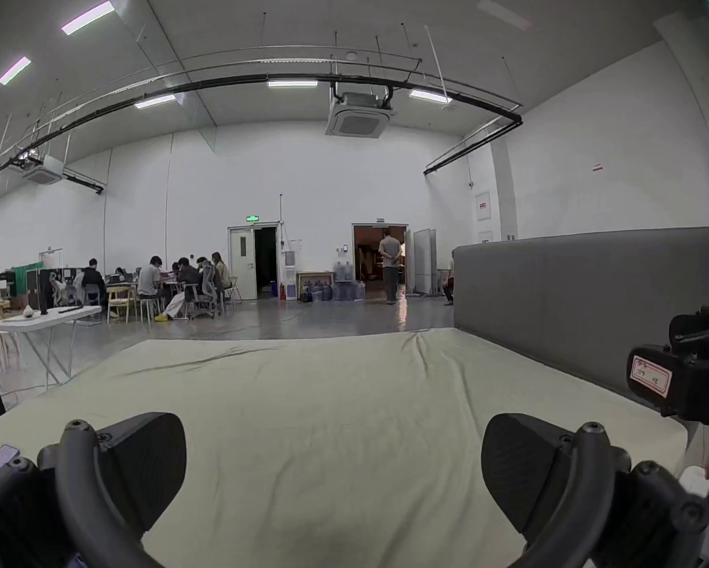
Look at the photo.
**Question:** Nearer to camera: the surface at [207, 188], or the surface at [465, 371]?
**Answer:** surface at [465, 371]

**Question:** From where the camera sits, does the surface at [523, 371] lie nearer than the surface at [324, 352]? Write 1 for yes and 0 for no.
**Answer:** 1

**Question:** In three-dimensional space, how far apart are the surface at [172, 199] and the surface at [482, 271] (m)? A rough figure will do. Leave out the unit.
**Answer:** 7.9

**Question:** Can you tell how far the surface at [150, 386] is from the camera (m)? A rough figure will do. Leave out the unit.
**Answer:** 0.7

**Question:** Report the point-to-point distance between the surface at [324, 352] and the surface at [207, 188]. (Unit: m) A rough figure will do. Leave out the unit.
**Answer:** 7.1

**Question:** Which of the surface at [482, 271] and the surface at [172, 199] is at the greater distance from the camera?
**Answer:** surface at [172, 199]

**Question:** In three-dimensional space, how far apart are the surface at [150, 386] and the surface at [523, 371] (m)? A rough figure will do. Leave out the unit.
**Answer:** 1.4

